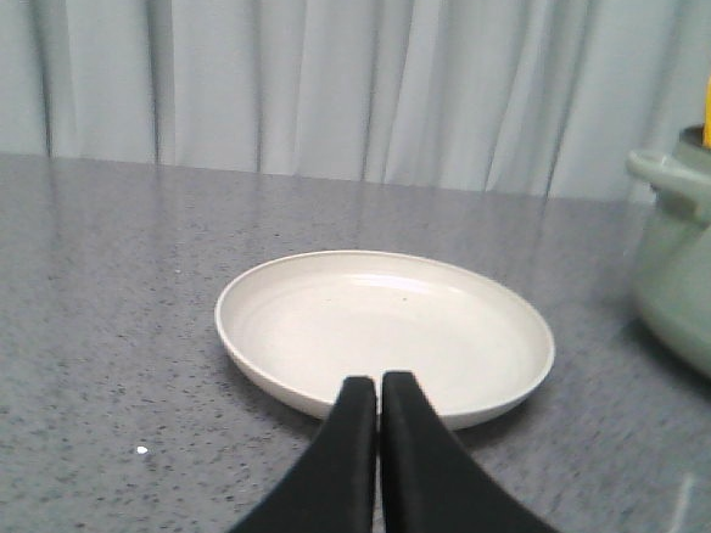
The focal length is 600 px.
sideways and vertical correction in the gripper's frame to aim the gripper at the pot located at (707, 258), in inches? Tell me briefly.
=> Go 7.7 in to the right and 2.1 in down.
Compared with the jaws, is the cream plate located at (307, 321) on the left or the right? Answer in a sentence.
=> The lateral correction needed for the cream plate located at (307, 321) is to the left.
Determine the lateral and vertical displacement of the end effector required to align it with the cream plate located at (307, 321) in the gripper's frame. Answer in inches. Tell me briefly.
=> Shift 1.6 in to the left and 4.1 in down.
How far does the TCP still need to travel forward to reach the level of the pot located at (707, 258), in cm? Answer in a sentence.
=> The fingertips would draw level with the pot located at (707, 258) after a forward move of 22.2 cm.
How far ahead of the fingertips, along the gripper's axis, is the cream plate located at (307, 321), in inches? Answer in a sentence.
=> To be level with the cream plate located at (307, 321), the gripper must still advance 9.5 in.
